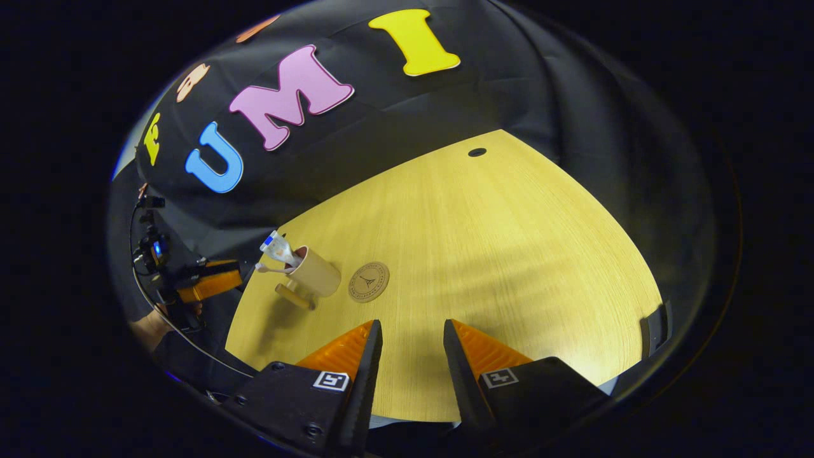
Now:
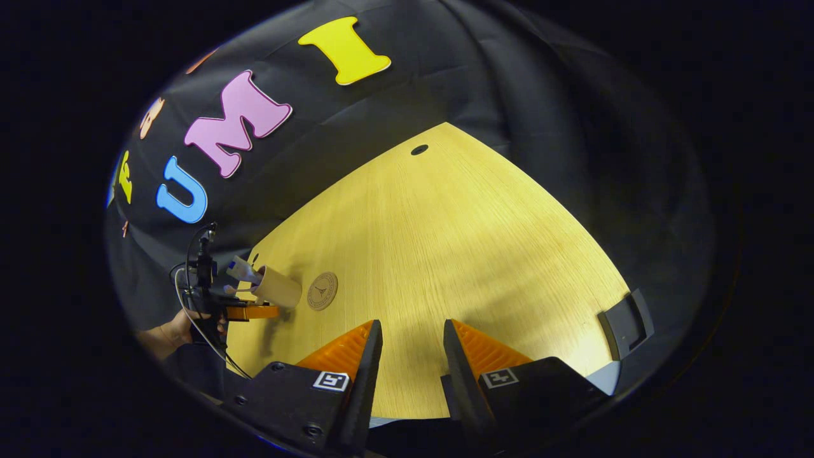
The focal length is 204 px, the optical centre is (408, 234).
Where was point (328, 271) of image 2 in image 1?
[377, 261]
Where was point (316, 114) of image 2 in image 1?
[377, 100]
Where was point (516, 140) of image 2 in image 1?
[568, 156]
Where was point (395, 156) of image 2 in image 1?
[450, 155]
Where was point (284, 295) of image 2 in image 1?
[322, 282]
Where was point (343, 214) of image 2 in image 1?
[395, 204]
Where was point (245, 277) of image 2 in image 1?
[281, 255]
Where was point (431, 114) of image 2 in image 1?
[488, 120]
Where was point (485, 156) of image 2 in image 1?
[546, 168]
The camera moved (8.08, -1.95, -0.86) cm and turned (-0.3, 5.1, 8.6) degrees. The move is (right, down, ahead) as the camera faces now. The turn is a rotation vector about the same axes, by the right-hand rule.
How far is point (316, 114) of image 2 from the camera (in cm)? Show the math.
In image 1: (377, 100)
Lens distortion: too large to triangulate
Estimated depth ≈ 48.7 cm
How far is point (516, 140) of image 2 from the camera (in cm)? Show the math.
In image 1: (568, 156)
Lens distortion: too large to triangulate
Estimated depth ≈ 55.0 cm
